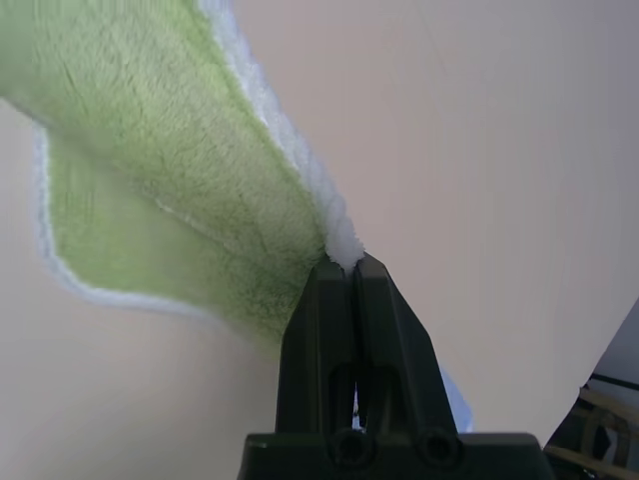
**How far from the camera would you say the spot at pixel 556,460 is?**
1179 mm

